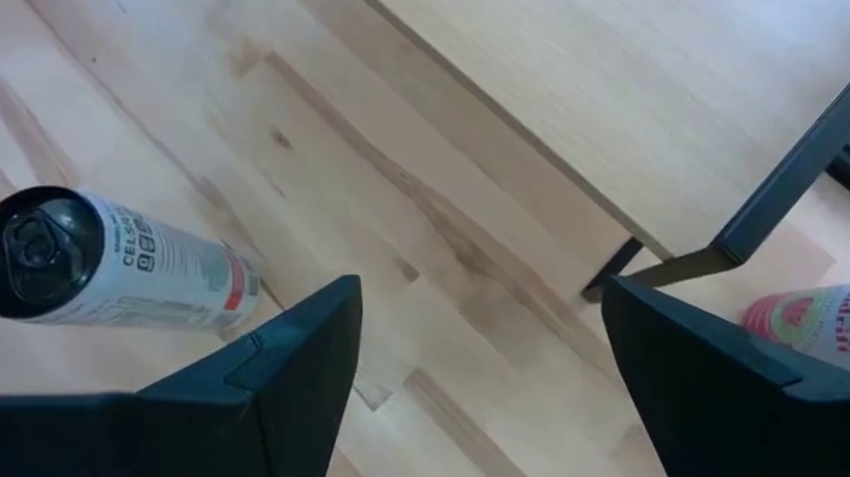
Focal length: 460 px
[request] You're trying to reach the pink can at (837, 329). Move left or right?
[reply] Right, I think.
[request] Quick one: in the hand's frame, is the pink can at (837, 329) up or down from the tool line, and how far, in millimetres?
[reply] You'd move 74 mm down.
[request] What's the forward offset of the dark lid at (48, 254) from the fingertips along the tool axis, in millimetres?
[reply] Estimated 71 mm.
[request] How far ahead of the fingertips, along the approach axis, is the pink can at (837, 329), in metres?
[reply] Roughly 0.100 m.
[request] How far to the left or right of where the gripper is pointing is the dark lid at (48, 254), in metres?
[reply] Roughly 0.171 m left.
